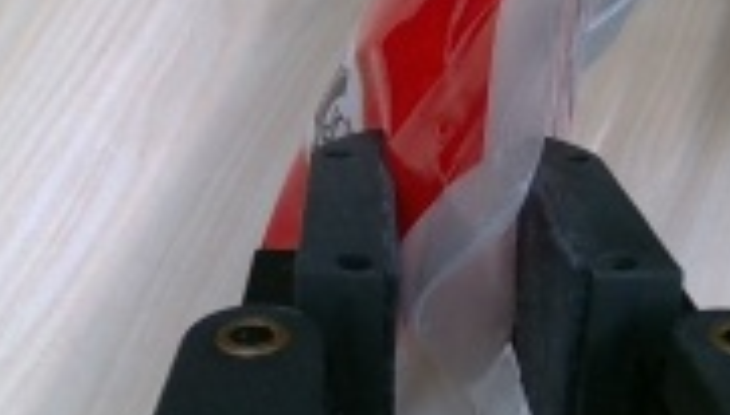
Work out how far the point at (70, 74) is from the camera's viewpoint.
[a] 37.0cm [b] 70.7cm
a
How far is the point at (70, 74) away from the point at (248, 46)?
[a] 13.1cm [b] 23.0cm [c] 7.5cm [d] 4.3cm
c
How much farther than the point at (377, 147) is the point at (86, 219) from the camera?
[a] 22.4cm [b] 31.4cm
a
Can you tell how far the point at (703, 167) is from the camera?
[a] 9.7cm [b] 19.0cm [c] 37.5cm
c
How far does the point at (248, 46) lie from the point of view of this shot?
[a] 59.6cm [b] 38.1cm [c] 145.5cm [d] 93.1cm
b
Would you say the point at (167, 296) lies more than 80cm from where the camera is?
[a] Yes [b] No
b
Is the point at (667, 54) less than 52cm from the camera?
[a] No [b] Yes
b
